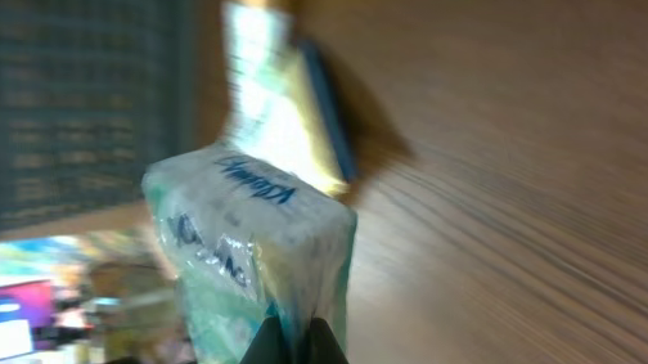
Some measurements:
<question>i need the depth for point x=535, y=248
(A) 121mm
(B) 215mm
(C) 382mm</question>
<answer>B</answer>
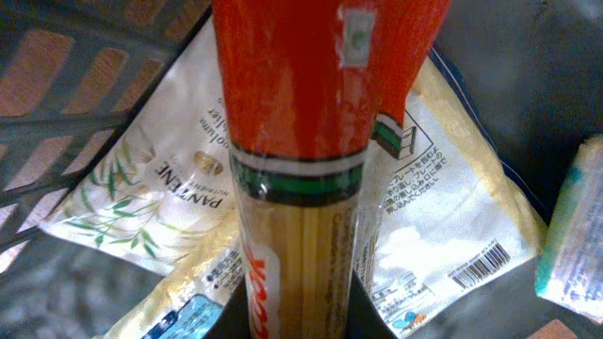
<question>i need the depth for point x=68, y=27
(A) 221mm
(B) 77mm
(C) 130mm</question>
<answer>B</answer>
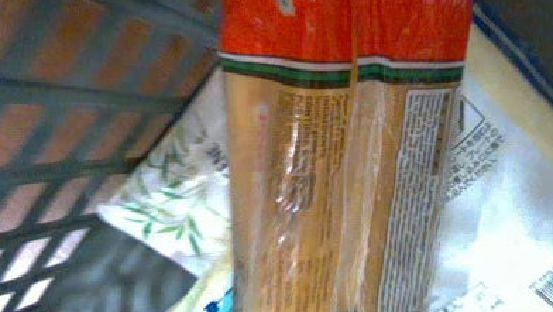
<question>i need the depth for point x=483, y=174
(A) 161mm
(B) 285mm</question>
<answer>A</answer>
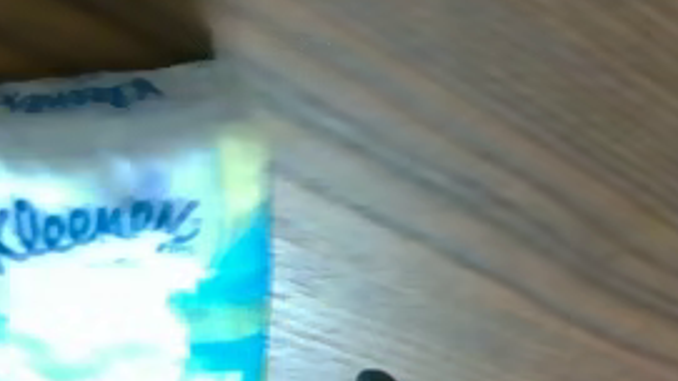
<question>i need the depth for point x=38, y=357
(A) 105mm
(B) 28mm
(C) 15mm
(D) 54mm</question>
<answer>A</answer>
